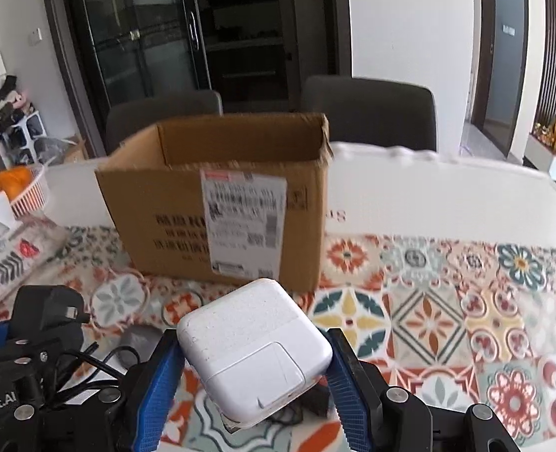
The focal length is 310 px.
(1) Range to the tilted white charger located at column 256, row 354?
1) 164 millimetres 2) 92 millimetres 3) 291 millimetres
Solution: 2
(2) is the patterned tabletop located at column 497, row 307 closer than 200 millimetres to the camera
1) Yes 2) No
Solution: 2
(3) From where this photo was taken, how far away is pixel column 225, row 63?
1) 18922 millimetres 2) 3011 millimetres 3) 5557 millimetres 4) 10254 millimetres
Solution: 2
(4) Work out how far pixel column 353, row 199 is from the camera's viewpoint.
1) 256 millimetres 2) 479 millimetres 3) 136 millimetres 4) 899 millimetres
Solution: 2
